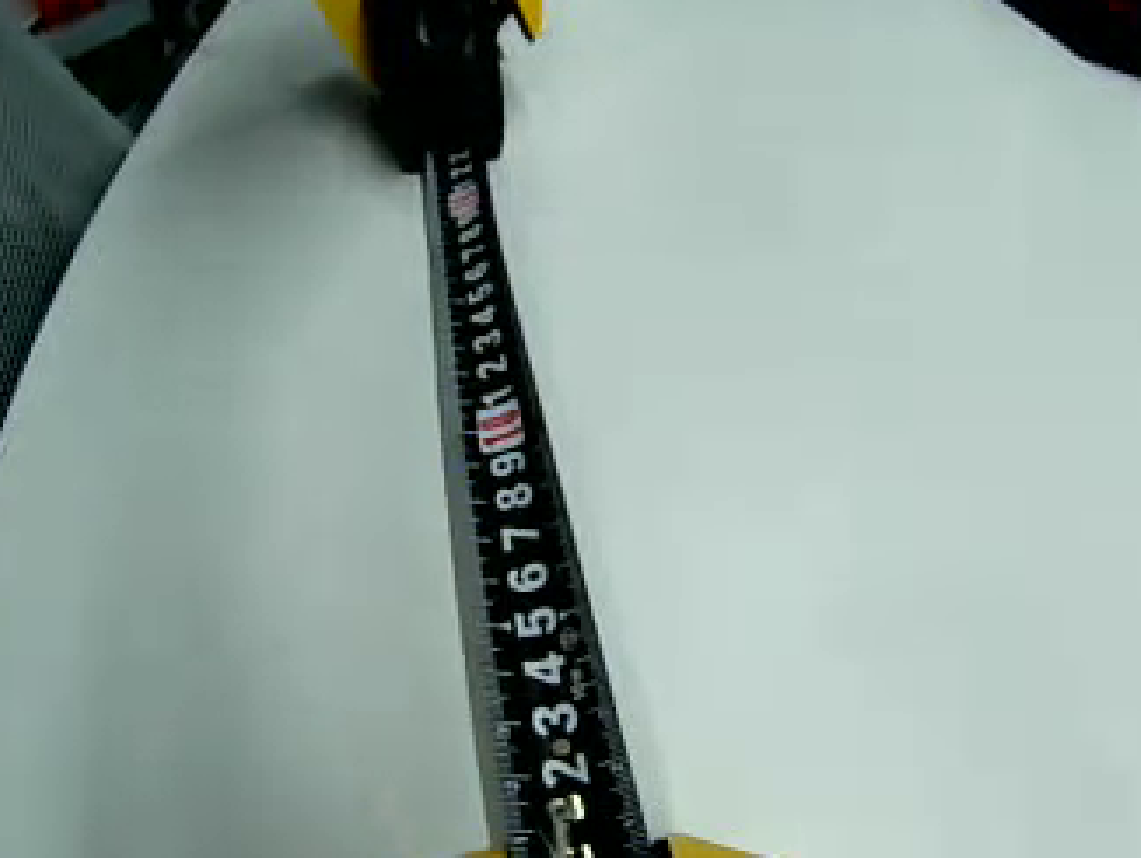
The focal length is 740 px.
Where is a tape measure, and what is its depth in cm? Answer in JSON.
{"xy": [572, 831], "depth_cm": 11.6}
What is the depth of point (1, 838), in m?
0.12
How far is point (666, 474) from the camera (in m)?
0.17
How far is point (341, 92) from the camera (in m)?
0.29
